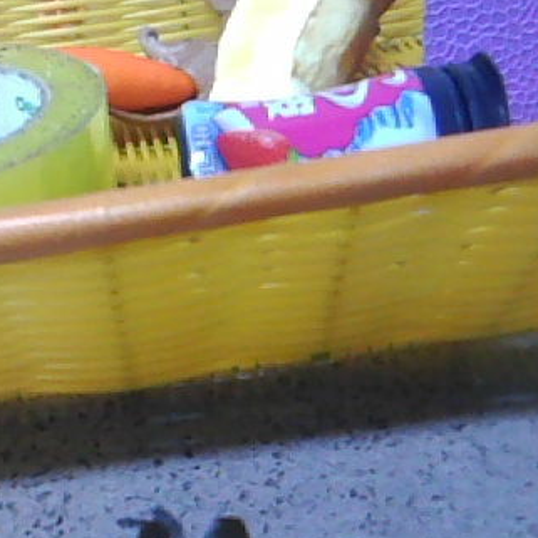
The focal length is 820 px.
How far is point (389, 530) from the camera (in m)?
0.17
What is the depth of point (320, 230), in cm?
14.6
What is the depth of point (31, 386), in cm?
18.8
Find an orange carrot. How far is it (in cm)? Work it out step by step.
Location: (141, 86)
Edge pixels: (118, 108), (132, 55)
Size in the image = sqrt((132 - 118)^2 + (108 - 55)^2) = 55 px
Real size: about 2.0 cm
Distance from the camera = focal length * real size / size in the image = 820 * 2.0 / 55 = 29.8 cm
